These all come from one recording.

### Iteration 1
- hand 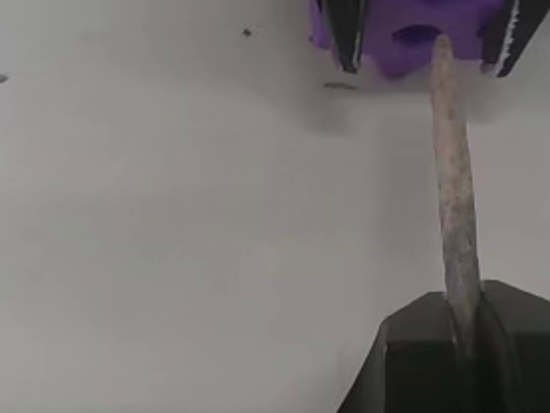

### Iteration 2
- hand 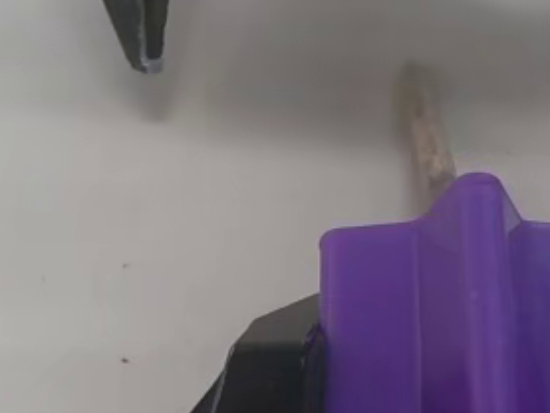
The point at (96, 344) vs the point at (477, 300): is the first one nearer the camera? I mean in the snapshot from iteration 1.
Nope.
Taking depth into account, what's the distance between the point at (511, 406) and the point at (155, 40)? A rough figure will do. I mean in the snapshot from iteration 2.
7 centimetres.
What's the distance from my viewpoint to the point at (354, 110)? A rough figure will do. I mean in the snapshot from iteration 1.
14 centimetres.
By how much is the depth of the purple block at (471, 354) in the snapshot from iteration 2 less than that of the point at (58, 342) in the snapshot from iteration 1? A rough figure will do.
5 centimetres.
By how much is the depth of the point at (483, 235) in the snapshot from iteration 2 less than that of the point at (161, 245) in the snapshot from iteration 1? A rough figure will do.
5 centimetres.
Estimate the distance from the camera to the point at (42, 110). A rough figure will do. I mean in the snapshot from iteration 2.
12 centimetres.
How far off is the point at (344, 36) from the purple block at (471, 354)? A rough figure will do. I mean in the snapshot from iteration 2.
7 centimetres.
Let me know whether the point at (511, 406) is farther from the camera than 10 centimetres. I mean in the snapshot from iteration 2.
Nope.
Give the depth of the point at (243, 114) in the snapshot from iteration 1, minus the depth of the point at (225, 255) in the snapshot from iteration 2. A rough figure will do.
3 centimetres.
